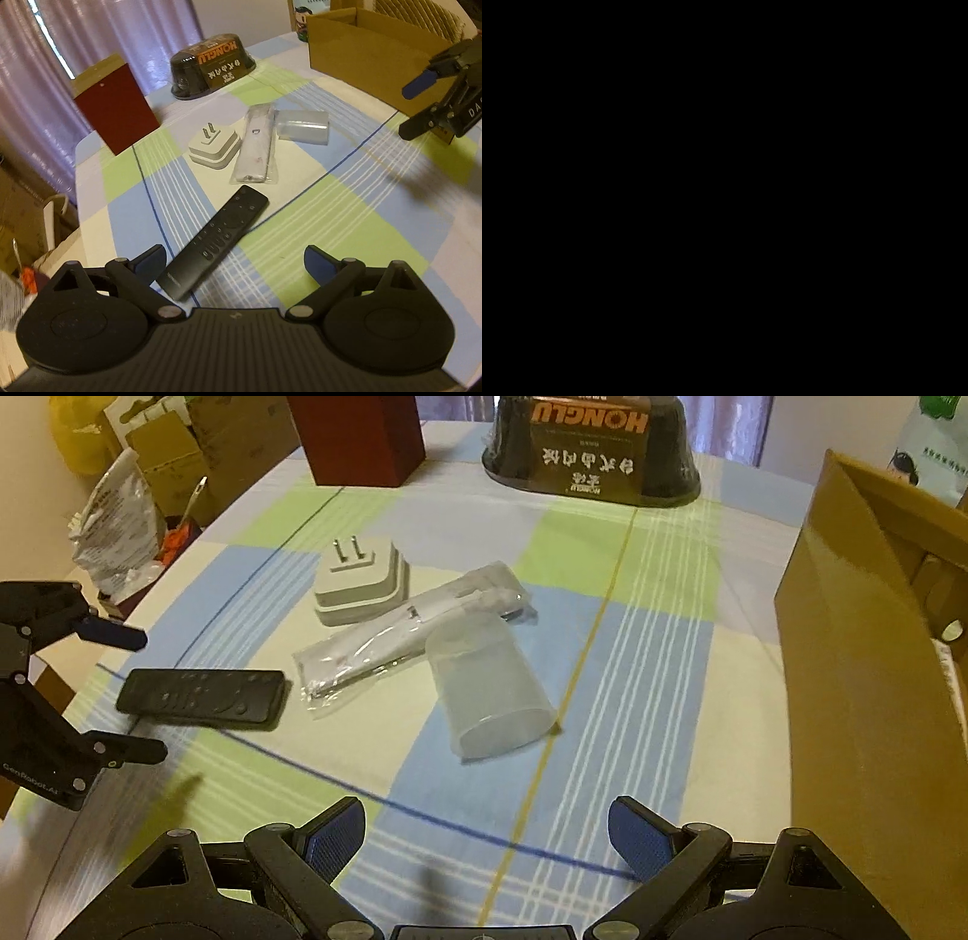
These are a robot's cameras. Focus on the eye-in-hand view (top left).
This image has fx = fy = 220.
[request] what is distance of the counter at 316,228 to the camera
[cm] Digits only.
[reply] 23.0
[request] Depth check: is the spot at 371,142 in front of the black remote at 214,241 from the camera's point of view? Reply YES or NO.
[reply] NO
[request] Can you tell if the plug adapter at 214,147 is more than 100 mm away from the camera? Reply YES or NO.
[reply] YES
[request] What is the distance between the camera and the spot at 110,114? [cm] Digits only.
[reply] 32.2
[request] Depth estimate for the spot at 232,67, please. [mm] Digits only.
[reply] 426
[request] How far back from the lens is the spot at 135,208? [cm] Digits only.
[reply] 29.8
